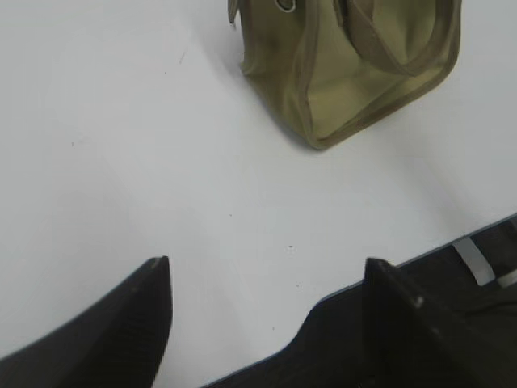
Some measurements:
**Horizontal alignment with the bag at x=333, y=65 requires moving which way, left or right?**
right

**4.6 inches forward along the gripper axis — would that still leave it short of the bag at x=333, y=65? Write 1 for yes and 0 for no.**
1

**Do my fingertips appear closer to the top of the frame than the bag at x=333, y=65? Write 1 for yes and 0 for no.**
0

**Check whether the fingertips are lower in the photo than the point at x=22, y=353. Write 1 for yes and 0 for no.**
0

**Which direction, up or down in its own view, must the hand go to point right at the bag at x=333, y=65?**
up

